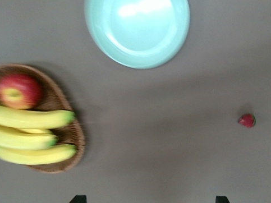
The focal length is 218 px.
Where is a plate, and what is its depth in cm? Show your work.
Location: (136, 22)
Endpoints: (87, 25), (188, 25)
Size in the image = 188 − 87 = 101 px
Physical size ≈ 20.1 cm
Depth = focal length × physical size / size in the image = 218 × 20.1 / 101 = 43.4 cm
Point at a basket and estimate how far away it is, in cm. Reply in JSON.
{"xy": [69, 127], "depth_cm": 51.8}
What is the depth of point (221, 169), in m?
0.564
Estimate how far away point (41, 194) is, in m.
0.614
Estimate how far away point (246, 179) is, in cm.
57.3
